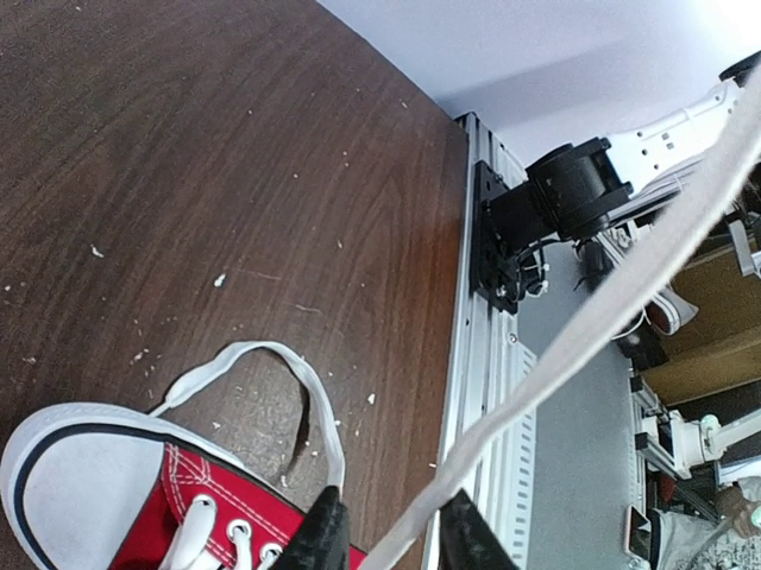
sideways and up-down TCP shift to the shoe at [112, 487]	Left 94mm; down 13mm.
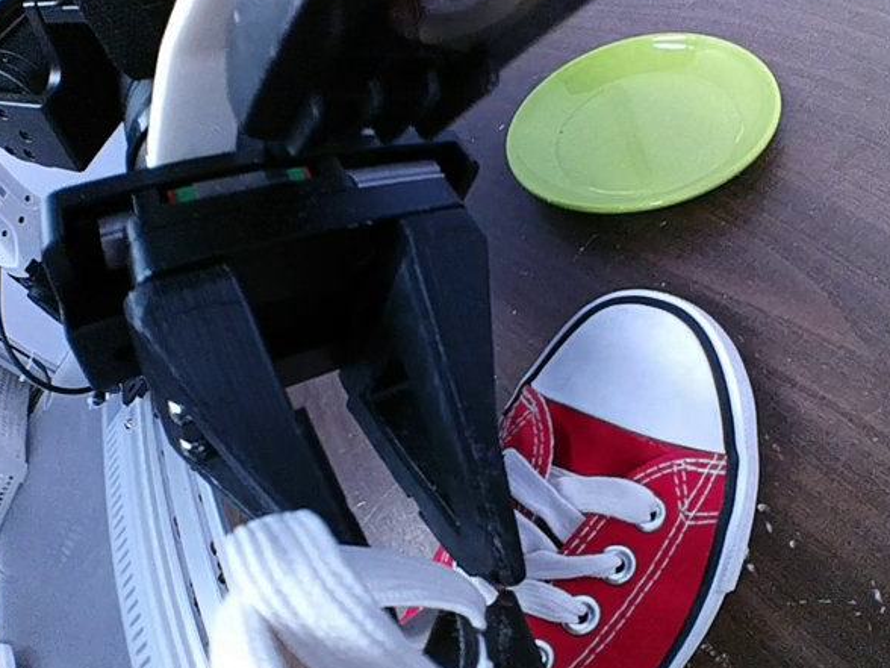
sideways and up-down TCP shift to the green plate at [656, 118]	Right 95mm; up 95mm.
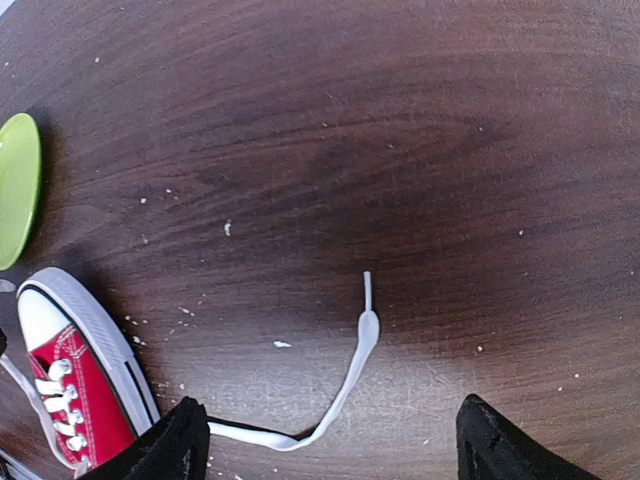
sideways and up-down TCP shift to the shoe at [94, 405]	Left 139mm; down 66mm.
